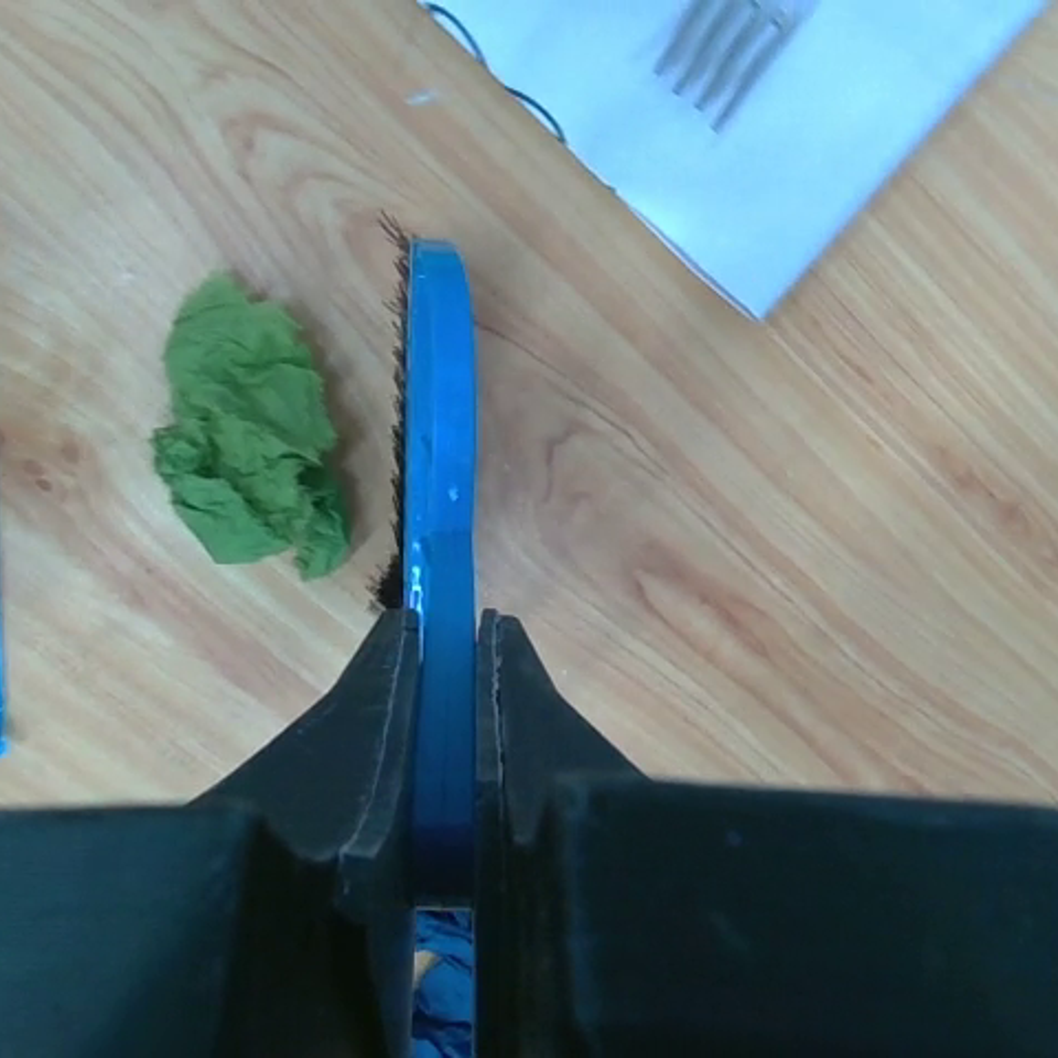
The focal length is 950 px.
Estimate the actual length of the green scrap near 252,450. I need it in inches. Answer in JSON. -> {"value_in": 3.0}
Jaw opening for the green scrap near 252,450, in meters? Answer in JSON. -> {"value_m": 0.046}
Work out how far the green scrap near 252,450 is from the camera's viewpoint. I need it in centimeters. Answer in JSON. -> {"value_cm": 23.6}
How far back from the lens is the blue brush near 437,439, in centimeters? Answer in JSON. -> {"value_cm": 13.4}
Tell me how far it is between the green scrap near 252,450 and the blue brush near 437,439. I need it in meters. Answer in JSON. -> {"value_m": 0.112}
